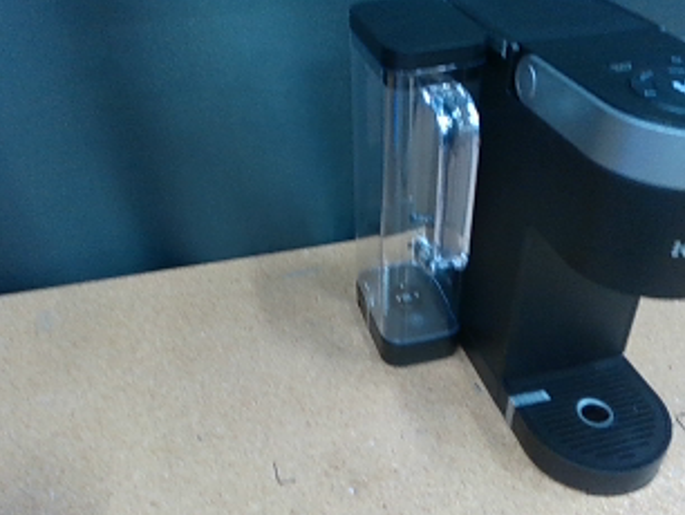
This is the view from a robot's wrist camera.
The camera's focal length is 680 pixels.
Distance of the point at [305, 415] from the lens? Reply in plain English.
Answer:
Judging by eye, the point at [305, 415] is 59.5 cm from the camera.
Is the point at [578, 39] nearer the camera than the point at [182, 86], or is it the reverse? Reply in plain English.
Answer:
The nearer to the camera, of the point at [578, 39] and the point at [182, 86], is the point at [578, 39].
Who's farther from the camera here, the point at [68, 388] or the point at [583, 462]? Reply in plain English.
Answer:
Of the point at [68, 388] and the point at [583, 462], the one with the larger depth is the point at [68, 388].
